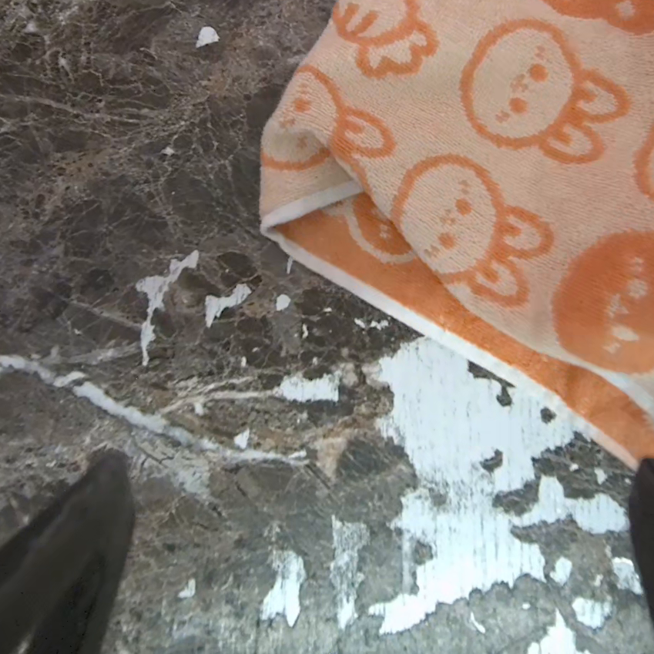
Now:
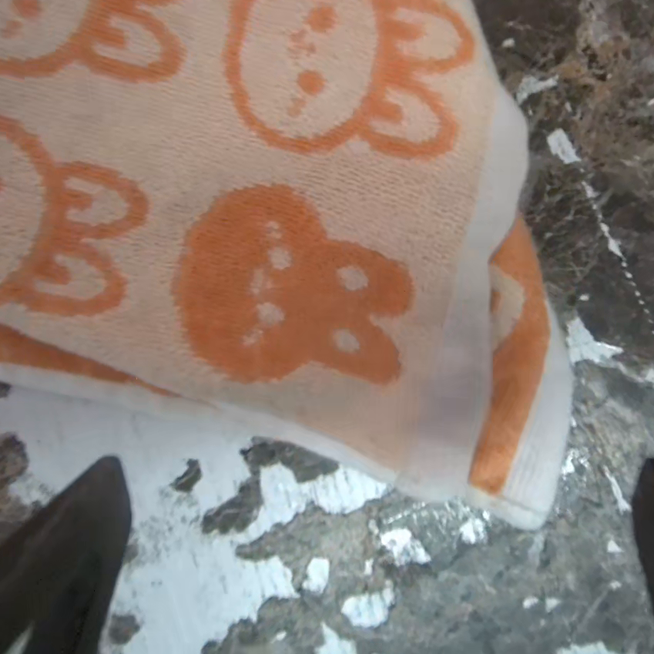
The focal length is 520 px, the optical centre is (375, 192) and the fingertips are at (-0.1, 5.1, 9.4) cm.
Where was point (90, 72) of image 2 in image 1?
[541, 154]
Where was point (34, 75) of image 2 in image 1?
[507, 147]
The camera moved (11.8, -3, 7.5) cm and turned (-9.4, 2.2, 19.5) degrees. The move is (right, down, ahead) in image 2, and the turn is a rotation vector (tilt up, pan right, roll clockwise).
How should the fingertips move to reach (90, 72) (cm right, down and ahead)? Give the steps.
Same point in image 1: (541, 154)
Lens distortion: small
Without the rotation = (541, 154) rotated by (9.4, -2.2, -19.5) degrees = (488, 17)
Parallax in x = 488 - 90 = 398 px
Pixels from centre = 488 - 375 = 113 px
Depth = (focal length × move right - pixels from centre × move ahead) / parallax = (520 × 11.8 - 113 × 7.5) / 398 = (6136 - 847.5) / 398 = 5288.5 / 398 = 13.3 cm
Right of the camera ≈ -7.3 cm
Down from the camera ≈ -2.9 cm
Offset = (right, down, depth) - fingertips = (-7.3, -2.9, 13.3) - (-0.1, 5.1, 9.4) = (-7.2, -8.0, 3.9) cm
Between the fingers? no
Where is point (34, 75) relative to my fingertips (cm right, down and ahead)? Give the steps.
Same point in image 1: (507, 147)
Lens distortion: small
Without the rotation = (507, 147) rotated by (9.4, -2.2, -19.5) degrees = (453, 22)
Parallax in x = 453 - 34 = 419 px
Pixels from centre = 453 - 375 = 78 px
Depth = (focal length × move right - pixels from centre × move ahead) / parallax = (520 × 11.8 - 78 × 7.5) / 419 = (6136 - 585) / 419 = 5551 / 419 = 13.2 cm
Right of the camera ≈ -8.6 cm
Down from the camera ≈ -2.8 cm
Offset = (right, down, depth) - fingertips = (-8.6, -2.8, 13.2) - (-0.1, 5.1, 9.4) = (-8.5, -7.9, 3.8) cm
Between the fingers? no
